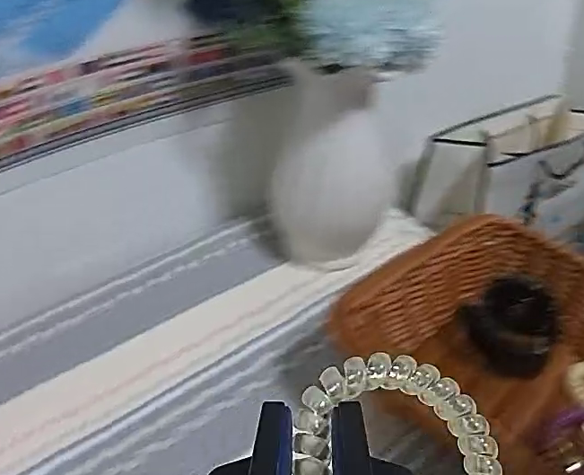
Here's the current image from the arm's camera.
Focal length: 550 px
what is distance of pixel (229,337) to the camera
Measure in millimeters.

Approximately 388 millimeters.

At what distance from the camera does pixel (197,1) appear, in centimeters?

The camera is 34 centimeters from pixel (197,1).

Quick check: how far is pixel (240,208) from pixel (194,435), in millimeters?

Around 232 millimeters, point to point.

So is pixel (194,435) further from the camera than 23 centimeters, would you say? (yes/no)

yes

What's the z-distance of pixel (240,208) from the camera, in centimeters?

The camera is 50 centimeters from pixel (240,208).

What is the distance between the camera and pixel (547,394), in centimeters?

Pixel (547,394) sits about 31 centimeters away.

